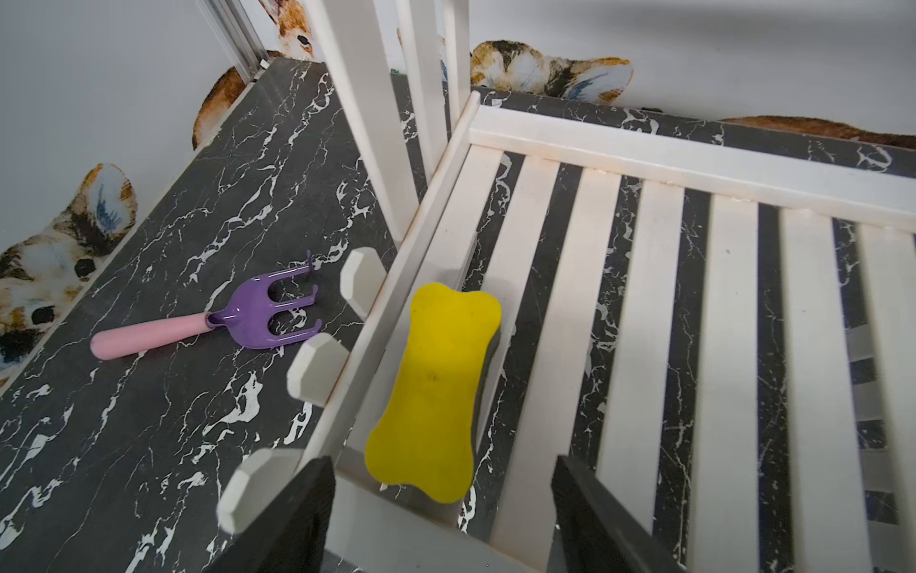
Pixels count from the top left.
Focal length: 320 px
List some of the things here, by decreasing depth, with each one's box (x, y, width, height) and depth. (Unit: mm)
1. purple hand fork: [90, 252, 233, 108], 305 mm
2. white wooden rack: [298, 0, 618, 573], 158 mm
3. yellow bone-shaped sponge: [365, 283, 136, 220], 116 mm

